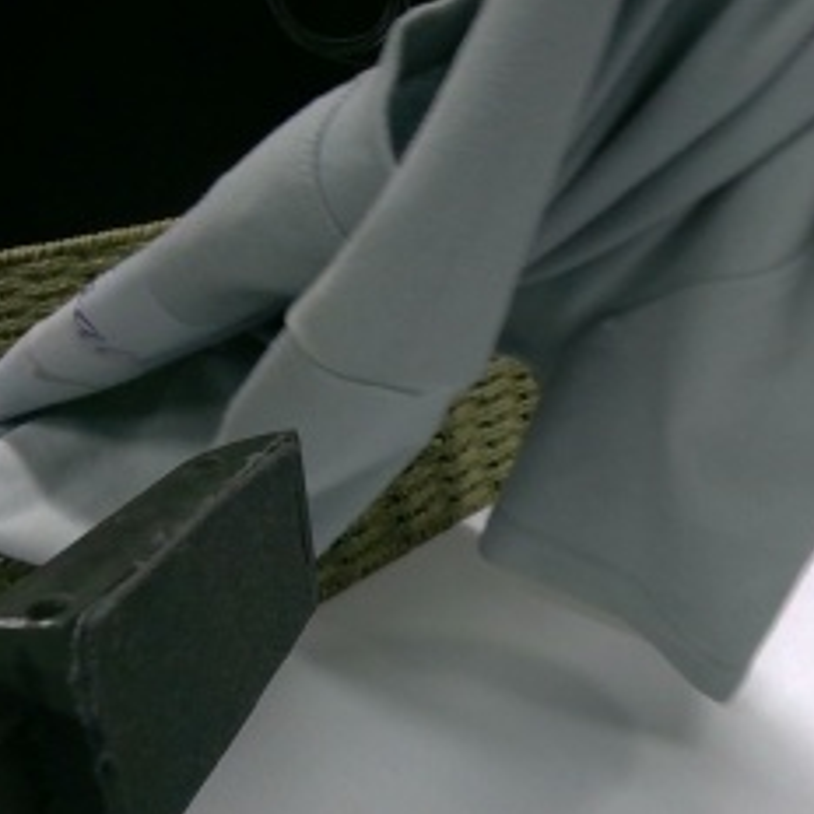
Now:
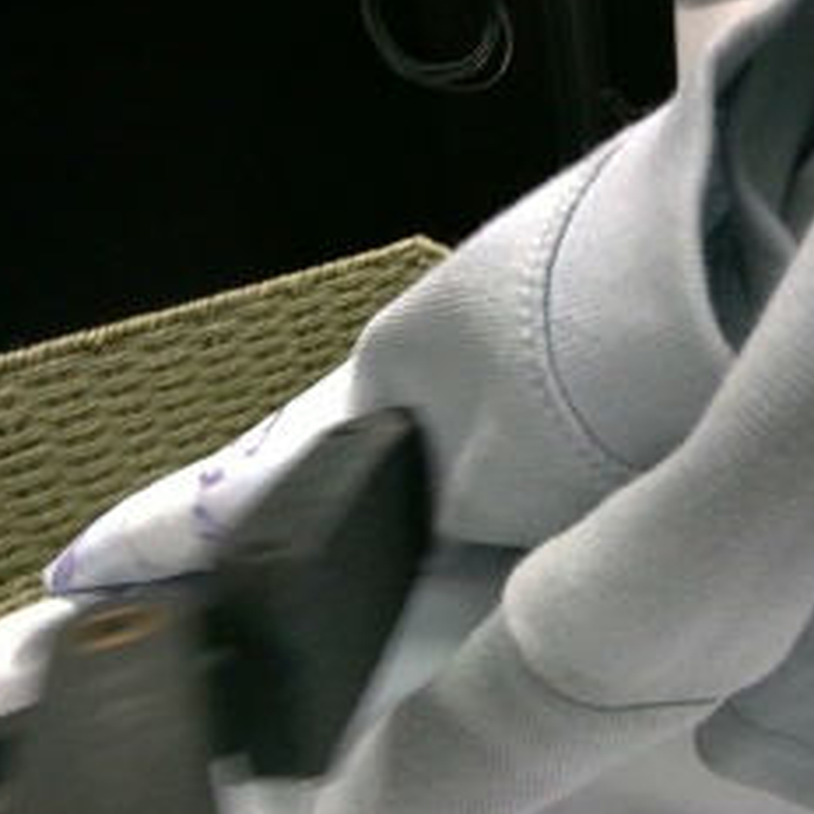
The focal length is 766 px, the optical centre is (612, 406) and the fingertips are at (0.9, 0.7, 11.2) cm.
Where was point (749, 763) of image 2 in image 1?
[516, 555]
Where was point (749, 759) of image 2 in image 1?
[516, 552]
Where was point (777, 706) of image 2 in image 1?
[536, 510]
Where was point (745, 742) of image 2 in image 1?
[514, 540]
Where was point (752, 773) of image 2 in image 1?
[518, 562]
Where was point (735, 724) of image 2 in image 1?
[507, 527]
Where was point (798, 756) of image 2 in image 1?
[552, 550]
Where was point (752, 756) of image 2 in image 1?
[518, 549]
